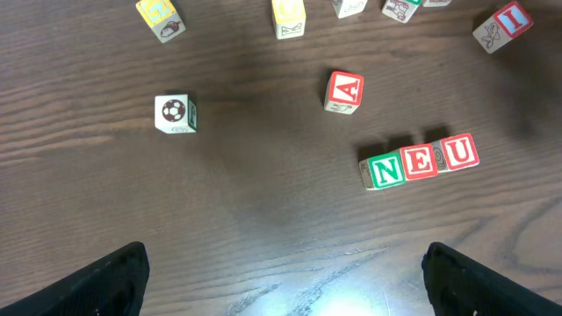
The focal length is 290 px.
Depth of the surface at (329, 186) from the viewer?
About 11.1 in
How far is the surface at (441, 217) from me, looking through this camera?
About 11.0 in
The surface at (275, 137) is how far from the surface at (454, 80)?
About 7.8 in
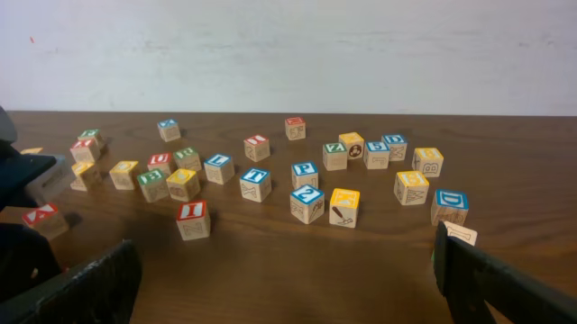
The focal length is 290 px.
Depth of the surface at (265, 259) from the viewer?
About 11.9 in
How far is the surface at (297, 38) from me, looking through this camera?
About 21.8 in
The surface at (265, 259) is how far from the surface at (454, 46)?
About 19.9 in
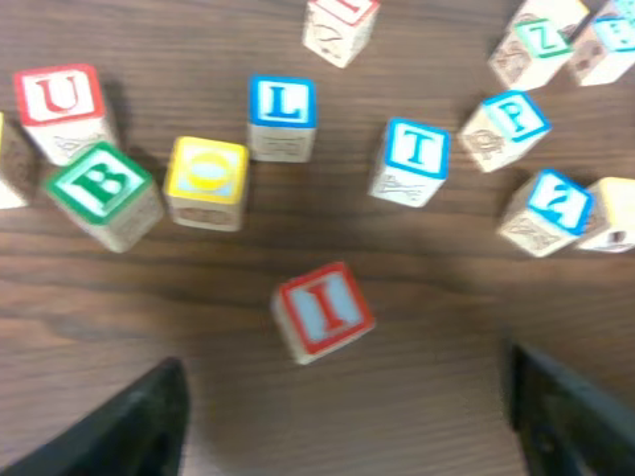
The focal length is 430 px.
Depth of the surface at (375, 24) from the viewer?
About 11.2 in
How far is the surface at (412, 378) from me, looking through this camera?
About 7.7 in
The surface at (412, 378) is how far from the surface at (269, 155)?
About 5.1 in
